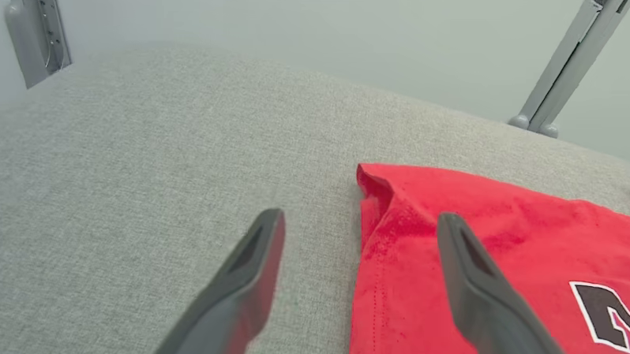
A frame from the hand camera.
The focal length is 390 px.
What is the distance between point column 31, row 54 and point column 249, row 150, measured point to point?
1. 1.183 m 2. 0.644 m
2.

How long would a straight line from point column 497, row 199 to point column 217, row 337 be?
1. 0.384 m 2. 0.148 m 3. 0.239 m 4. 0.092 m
3.

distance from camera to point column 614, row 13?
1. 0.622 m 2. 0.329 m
1.

